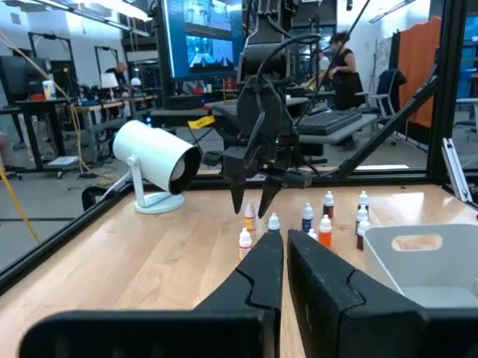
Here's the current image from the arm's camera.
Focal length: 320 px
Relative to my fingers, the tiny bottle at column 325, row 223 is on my right.
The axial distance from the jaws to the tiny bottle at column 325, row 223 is 34.1 cm.
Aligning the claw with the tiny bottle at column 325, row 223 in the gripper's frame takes 9.9 cm to the right and 16.9 cm down.
